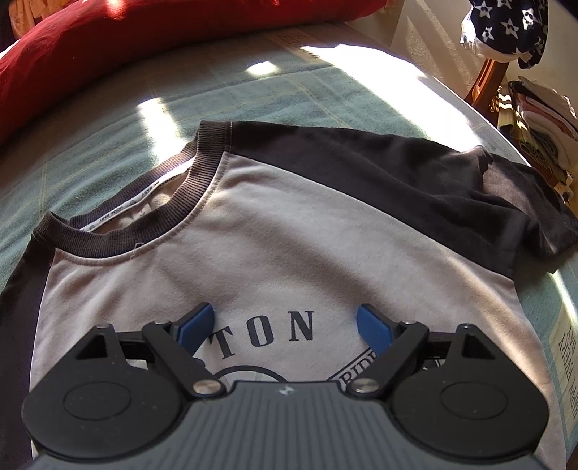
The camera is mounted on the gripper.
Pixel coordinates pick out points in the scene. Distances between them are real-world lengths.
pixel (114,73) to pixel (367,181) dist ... 40.0 centimeters
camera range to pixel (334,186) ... 20.0 centimeters
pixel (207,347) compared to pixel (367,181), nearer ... pixel (207,347)
